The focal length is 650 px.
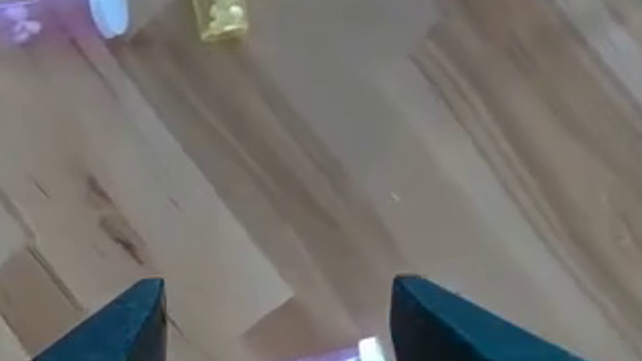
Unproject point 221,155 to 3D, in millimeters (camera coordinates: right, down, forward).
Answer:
(-48, -12, 303)

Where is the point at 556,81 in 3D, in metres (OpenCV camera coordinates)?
(0.098, -0.042, 0.291)

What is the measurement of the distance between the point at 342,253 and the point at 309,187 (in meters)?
0.034

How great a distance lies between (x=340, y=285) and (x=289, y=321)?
2.9 cm

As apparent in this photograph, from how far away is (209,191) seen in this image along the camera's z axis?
0.997 ft

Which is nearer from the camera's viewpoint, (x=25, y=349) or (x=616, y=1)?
(x=616, y=1)

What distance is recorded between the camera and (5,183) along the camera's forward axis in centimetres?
31.2

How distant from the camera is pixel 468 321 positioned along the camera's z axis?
8.9cm

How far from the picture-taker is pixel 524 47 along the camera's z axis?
11.47 inches

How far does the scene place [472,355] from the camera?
0.080 metres

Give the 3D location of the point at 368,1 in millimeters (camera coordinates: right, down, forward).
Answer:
(20, -80, 295)

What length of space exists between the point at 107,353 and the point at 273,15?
24.5 cm

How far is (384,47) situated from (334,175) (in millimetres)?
61

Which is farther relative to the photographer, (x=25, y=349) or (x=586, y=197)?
(x=25, y=349)

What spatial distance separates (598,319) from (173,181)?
19.7 centimetres

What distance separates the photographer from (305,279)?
0.994ft

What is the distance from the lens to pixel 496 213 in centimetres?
29.6

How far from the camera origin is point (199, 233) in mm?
306

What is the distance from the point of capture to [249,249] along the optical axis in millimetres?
304

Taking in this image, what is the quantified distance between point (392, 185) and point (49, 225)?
0.169 meters

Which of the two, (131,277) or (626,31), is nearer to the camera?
(626,31)
